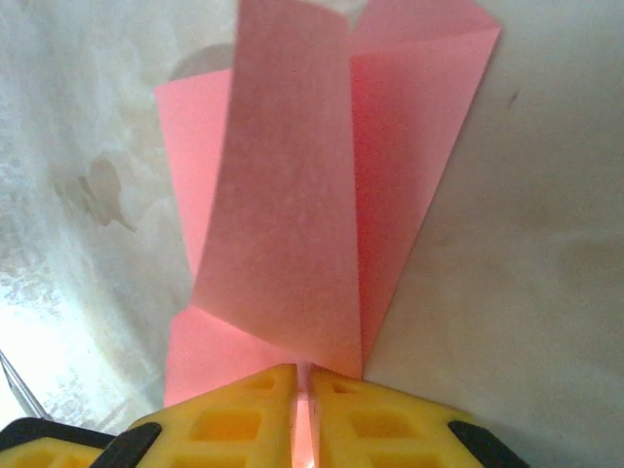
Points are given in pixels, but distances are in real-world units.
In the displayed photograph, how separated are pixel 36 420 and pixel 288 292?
0.115m

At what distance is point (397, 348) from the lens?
0.072 m

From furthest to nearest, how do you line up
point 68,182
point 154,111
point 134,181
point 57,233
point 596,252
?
point 57,233
point 68,182
point 134,181
point 154,111
point 596,252

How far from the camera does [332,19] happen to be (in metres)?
0.060

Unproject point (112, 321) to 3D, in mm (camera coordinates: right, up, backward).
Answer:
(-95, -40, -181)

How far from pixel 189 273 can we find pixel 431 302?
78 mm

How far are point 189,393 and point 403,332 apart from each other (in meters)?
0.091

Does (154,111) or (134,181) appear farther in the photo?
(134,181)

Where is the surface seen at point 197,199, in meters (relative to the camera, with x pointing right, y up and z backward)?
(-0.031, 0.010, -0.102)

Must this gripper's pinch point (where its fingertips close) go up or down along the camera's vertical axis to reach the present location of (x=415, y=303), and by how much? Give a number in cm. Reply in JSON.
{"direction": "up", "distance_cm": 2.4}

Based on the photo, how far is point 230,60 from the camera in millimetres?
79

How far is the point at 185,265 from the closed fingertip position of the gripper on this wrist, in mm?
53

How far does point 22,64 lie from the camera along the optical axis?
0.162 meters

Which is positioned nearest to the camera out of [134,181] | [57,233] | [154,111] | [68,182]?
[154,111]

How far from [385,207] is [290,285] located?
0.029 m

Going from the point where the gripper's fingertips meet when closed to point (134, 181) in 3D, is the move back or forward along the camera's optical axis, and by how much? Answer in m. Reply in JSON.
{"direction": "forward", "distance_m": 0.031}

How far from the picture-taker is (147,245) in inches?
5.16

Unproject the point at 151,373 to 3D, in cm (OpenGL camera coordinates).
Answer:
(-7.0, -5.9, -16.6)

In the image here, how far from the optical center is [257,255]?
86mm

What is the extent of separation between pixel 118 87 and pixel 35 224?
0.161m

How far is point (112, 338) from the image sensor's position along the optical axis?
18.9 cm

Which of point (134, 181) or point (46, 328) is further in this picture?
point (46, 328)

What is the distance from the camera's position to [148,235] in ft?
0.421

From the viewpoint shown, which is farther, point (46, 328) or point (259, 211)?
point (46, 328)

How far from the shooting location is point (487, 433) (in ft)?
0.198

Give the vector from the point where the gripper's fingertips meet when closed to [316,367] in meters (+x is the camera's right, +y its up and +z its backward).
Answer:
(0.000, 0.006, 0.006)

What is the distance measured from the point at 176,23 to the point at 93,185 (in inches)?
3.44
